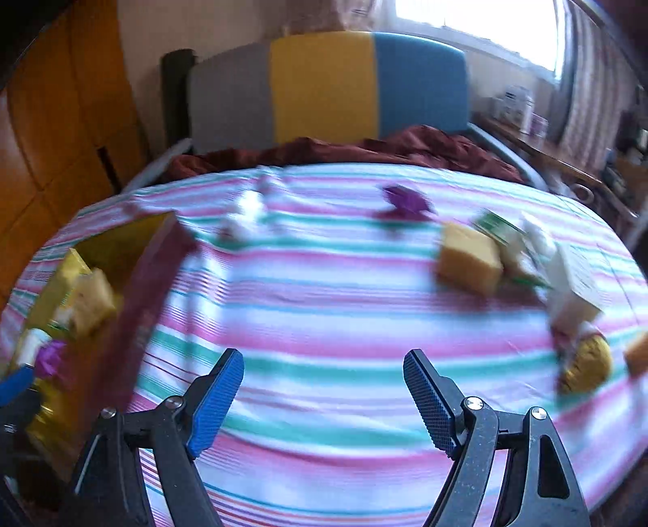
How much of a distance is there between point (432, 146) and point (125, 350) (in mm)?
676

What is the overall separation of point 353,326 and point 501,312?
146mm

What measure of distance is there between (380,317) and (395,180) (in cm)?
25.4

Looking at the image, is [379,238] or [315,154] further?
[315,154]

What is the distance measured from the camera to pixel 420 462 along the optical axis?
0.118 metres

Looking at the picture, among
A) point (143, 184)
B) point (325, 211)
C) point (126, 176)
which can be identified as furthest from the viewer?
point (126, 176)

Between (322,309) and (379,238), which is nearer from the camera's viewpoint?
(322,309)

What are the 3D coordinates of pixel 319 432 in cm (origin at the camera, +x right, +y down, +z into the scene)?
(-0.2, 9.4, 13.7)

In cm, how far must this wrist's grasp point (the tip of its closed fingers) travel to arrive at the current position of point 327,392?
4.5

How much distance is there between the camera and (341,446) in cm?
13.0

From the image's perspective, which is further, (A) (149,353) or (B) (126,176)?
(B) (126,176)

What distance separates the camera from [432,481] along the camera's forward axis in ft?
0.352

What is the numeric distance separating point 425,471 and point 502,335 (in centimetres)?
13.4

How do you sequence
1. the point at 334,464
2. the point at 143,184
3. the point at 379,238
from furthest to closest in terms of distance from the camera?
1. the point at 143,184
2. the point at 379,238
3. the point at 334,464

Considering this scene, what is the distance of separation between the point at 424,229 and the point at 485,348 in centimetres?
15.7

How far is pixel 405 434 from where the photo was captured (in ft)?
0.434

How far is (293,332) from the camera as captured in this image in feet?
0.622

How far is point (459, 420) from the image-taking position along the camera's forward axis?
0.063m

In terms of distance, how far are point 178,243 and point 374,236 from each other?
0.216 metres

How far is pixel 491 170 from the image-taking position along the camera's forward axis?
0.485m

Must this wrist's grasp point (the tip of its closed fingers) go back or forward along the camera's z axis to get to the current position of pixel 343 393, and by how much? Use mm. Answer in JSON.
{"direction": "forward", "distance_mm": 26}

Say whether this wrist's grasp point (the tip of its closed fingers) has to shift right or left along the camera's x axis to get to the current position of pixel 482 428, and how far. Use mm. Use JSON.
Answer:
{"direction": "right", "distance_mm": 47}

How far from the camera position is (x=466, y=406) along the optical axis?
0.216ft

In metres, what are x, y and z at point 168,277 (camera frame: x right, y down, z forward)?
(-0.155, -0.006, 0.217)

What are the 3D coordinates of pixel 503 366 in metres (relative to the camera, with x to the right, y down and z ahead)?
(0.148, 0.067, 0.155)

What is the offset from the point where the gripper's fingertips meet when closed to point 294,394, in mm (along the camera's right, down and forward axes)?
(-20, 38, 26)

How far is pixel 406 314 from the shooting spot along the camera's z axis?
0.644ft
